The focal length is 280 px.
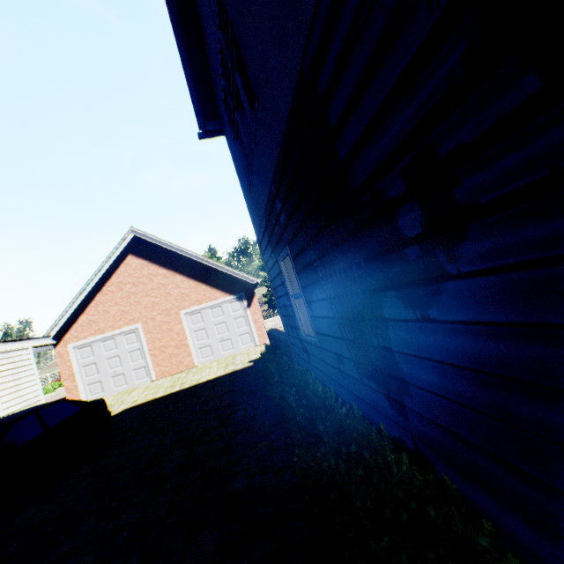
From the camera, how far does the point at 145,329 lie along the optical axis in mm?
14562

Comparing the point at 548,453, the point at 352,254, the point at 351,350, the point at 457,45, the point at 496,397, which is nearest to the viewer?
the point at 457,45

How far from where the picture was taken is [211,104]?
7.42m

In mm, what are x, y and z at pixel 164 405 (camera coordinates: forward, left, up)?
(9867, 4116, -4332)

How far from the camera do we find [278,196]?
4.03m

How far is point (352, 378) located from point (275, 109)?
123 inches

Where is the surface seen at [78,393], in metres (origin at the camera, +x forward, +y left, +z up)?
(13.77, 9.92, -5.44)

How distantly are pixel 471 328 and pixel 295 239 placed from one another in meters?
2.71

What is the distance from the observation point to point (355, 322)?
102 inches

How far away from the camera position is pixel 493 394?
1314mm

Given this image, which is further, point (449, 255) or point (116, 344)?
point (116, 344)

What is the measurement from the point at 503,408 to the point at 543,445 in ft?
0.57

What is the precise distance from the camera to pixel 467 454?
163 cm

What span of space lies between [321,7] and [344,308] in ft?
7.33

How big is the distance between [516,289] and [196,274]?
15233 millimetres

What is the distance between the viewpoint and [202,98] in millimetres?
7266

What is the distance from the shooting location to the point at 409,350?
1.90 meters

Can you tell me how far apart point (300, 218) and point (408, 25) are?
213 centimetres

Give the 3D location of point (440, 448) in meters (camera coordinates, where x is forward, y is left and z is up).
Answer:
(1.89, -1.06, -1.12)

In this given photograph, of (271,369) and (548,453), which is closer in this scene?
(548,453)

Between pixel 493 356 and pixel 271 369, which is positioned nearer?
pixel 493 356

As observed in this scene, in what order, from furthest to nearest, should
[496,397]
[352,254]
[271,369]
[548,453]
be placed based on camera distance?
[271,369], [352,254], [496,397], [548,453]

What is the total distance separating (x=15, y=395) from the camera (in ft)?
34.9
